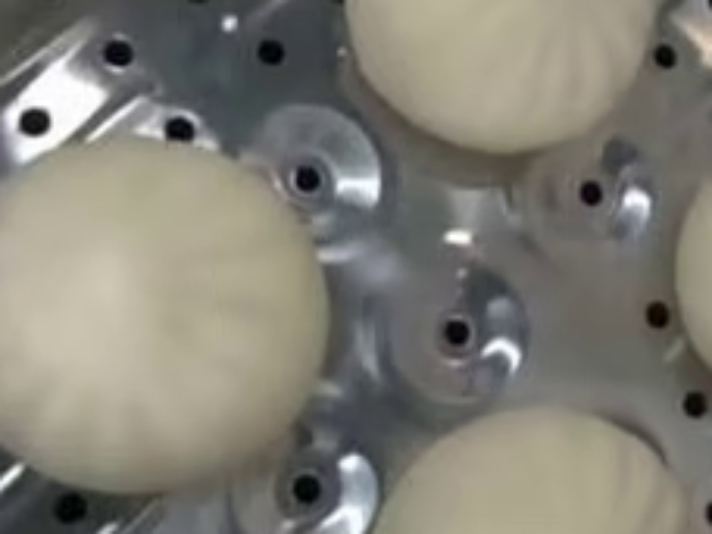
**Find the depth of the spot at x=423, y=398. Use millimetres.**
about 247 millimetres

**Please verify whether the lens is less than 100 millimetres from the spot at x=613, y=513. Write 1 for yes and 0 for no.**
0

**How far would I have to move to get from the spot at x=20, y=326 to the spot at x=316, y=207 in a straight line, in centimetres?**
about 8.2 centimetres

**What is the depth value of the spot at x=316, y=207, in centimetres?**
about 25.8 centimetres

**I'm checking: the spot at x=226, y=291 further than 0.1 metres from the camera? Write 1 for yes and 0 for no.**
1

